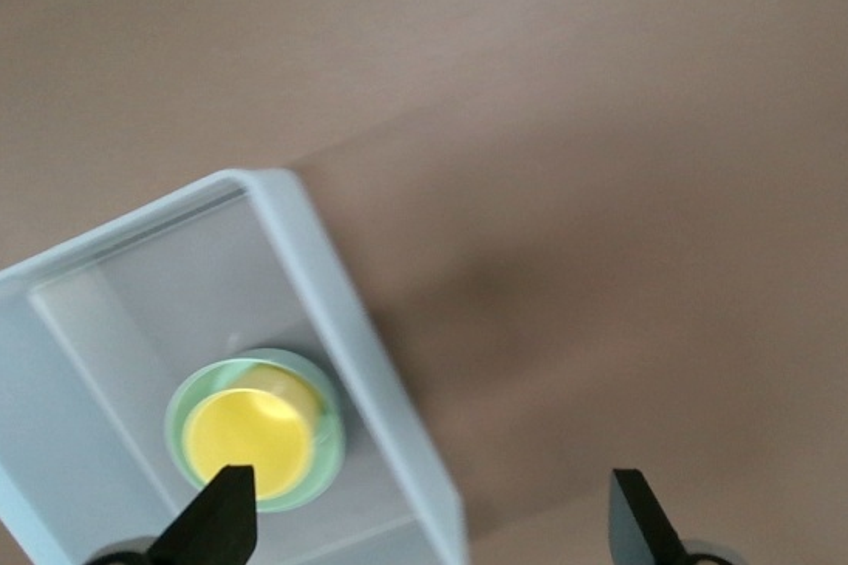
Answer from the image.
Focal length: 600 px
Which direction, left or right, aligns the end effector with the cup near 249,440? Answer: left
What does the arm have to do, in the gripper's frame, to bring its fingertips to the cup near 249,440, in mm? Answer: left by 131 millimeters, then down by 76 millimeters, then forward by 207 millimeters
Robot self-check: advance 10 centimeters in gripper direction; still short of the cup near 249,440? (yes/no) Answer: yes
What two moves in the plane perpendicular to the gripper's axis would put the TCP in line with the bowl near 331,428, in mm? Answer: left by 89 millimeters, then down by 84 millimeters
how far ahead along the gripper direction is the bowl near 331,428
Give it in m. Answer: 0.248 meters
